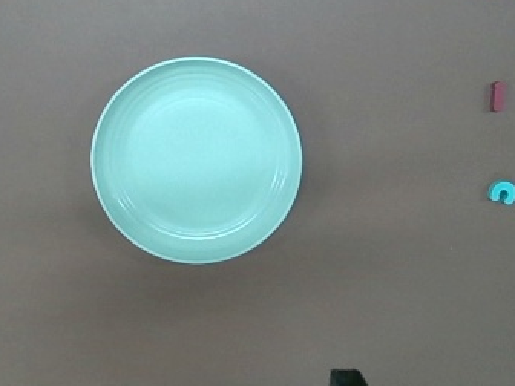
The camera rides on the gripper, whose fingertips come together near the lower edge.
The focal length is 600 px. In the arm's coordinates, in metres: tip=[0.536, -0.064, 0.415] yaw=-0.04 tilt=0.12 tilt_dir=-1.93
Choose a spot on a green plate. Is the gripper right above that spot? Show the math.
Green plate: pixel (196, 143)
Spot straight below the gripper: (198, 136)
Error right in the image ≈ -0.002 m
Error up in the image ≈ -0.006 m
Image right, in the arm's axes = (cos(yaw), sin(yaw)) = (cos(-0.04), sin(-0.04)) = (0.999, -0.040)
Image up, in the arm's axes = (-sin(yaw), cos(yaw)) = (0.040, 0.999)
Move = error right · image right + error up · image up = -0.002 · (0.999, -0.040) + (-0.006) · (0.040, 0.999) = (-0.002, -0.006) m
Goal = tip + move = (0.536, -0.064) + (-0.002, -0.006) = (0.534, -0.070) m
Distance to move = √((-0.002)² + (-0.006)²) = 0.006 m
Lined up (within 0.02 m)? 0.006 < 0.02, so yes
